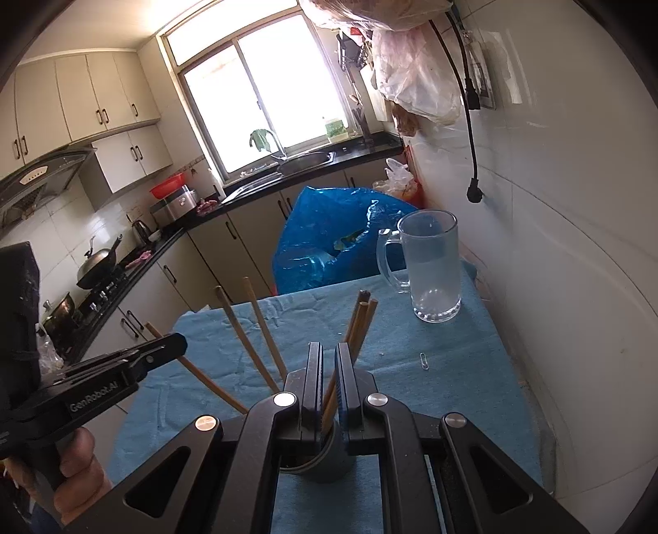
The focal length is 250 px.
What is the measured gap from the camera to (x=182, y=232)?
1.47 meters

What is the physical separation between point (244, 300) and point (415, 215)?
173.8cm

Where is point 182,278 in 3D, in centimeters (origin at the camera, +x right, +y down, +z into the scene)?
(-89.5, -3.8, 142.3)

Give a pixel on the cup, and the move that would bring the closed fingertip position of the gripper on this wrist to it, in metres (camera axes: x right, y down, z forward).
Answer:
(329, 464), offset (0.003, 0.127, 0.058)

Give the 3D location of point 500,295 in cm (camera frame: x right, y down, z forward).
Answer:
(40.8, 2.4, 48.2)

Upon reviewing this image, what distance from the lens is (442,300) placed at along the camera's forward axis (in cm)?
33.7

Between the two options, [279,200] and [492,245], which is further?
[279,200]

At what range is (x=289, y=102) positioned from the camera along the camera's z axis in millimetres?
1518

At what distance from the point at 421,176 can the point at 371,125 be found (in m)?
0.78

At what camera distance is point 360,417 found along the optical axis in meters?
0.07

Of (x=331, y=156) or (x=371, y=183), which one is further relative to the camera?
(x=331, y=156)

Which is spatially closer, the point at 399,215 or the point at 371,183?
the point at 399,215

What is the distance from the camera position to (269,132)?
4.850 feet

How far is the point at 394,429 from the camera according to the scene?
0.206 ft

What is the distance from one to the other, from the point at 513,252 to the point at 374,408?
1.537 ft

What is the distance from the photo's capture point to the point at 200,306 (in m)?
1.54

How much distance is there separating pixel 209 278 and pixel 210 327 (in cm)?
127.9

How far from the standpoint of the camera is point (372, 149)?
122.3 centimetres
